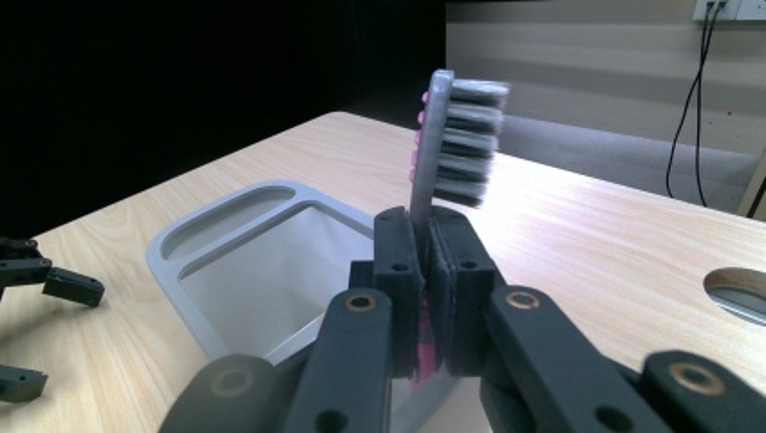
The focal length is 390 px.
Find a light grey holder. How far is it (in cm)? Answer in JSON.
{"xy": [252, 258], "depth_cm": 18.5}
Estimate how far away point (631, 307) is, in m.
0.24
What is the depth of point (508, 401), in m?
0.07
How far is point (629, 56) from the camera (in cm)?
117.8
